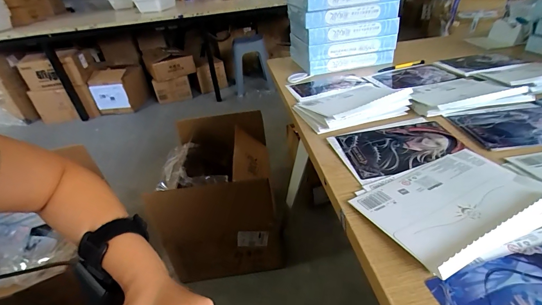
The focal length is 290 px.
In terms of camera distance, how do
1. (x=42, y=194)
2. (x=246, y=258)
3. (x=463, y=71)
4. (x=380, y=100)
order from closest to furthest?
(x=42, y=194)
(x=380, y=100)
(x=463, y=71)
(x=246, y=258)

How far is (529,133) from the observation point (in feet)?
1.40

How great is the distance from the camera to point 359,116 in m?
0.50

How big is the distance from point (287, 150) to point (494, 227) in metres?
1.34

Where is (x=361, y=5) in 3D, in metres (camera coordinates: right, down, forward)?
(0.220, -0.358, 0.693)

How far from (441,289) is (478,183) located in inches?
6.29

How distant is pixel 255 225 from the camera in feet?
3.21

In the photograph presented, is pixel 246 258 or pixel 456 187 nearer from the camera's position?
pixel 456 187

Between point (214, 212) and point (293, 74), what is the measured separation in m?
0.52

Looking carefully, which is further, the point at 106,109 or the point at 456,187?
the point at 106,109

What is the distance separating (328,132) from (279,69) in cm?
41.3

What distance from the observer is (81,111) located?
248.4cm

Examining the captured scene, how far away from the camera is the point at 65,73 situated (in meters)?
2.37

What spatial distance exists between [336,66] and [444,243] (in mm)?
604

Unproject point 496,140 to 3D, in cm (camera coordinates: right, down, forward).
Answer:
(34.1, -1.8, 42.5)

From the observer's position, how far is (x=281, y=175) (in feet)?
5.55

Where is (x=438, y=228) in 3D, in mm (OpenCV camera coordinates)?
(169, 76, 288)

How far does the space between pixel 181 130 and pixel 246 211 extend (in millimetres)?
552

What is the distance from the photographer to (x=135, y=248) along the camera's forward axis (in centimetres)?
30.2

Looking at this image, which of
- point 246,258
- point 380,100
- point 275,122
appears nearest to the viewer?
point 380,100

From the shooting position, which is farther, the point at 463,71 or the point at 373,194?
the point at 463,71

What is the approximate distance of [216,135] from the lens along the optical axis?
1.29 meters

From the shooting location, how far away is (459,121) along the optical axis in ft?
1.61
